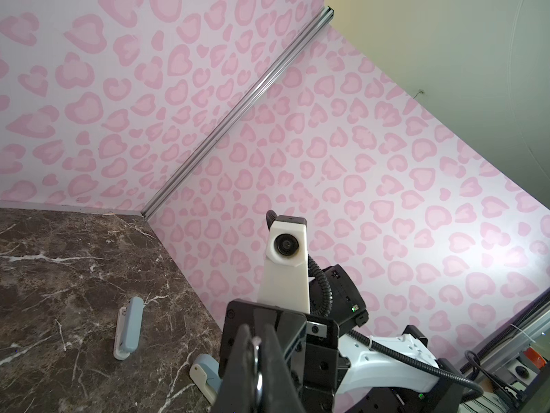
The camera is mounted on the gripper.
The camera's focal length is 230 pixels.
The distance between the lens and the spot at 438,277 is 74.1 cm.
Measured from the camera, the farther of the spot at 414,337 and the spot at 452,373 is the spot at 414,337.
For the spot at 440,294 versus the spot at 169,323, closer to the camera is the spot at 169,323.
Measured point to point, the spot at 452,373 and the spot at 169,323 are 57.5 cm apart.
The z-distance from the camera to the spot at 378,241 is 77.5 cm.
A string stretched from the spot at 440,294 to the spot at 378,241 would measure 21.7 cm.
